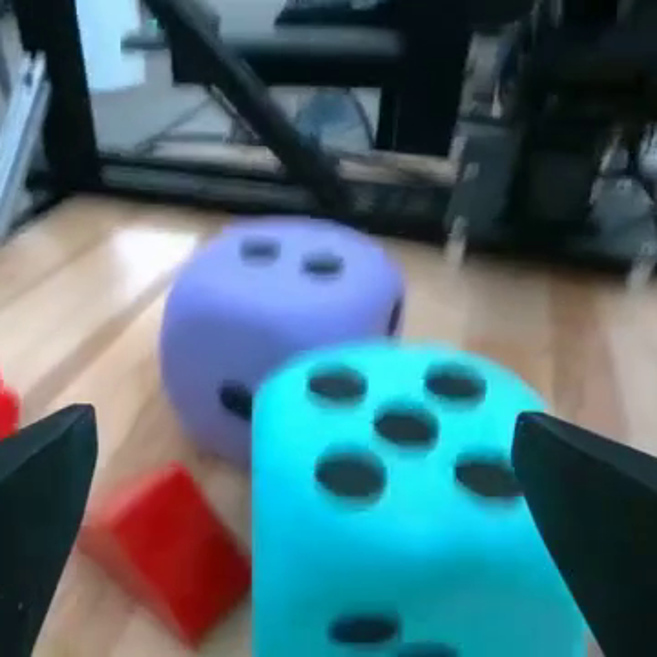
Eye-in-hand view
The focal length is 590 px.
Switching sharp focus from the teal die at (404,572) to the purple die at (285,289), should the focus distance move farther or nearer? Farther.
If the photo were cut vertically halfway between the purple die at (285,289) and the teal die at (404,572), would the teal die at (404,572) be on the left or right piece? Right.
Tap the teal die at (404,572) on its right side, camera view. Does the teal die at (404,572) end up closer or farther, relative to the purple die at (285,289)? Closer.
